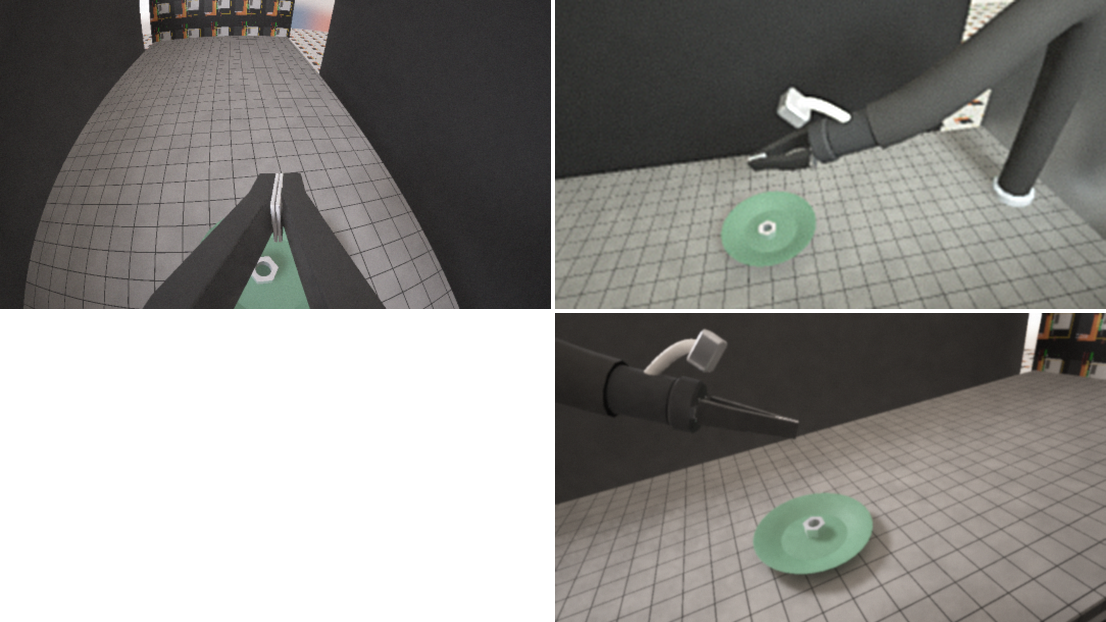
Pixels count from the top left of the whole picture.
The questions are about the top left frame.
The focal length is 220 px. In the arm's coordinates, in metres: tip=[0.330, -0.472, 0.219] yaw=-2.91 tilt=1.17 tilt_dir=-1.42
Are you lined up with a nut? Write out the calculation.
Nut: pixel (267, 263)
Where the gripper would land if it went straight down: (267, 270)
Error right in the picture: about -0.002 m
Error up in the picture: about 0.006 m
Picture right, in the arm's axes = (cos(yaw), sin(yaw)) = (cos(-2.91), sin(-2.91)) = (-0.973, -0.230)
Picture up, in the arm's axes = (-sin(yaw), cos(yaw)) = (0.230, -0.973)
Move = error right * picture right + error up * picture up = -0.002 * (-0.973, -0.230) + 0.006 * (0.230, -0.973) = (0.003, -0.005) m
Goal = tip + move = (0.330, -0.472) + (0.003, -0.005) = (0.333, -0.477) m
Distance to move = sqrt(0.003^2 + (-0.005)^2) = 0.006 m
Lined up (within 0.02 m)? 0.006 < 0.02, so yes
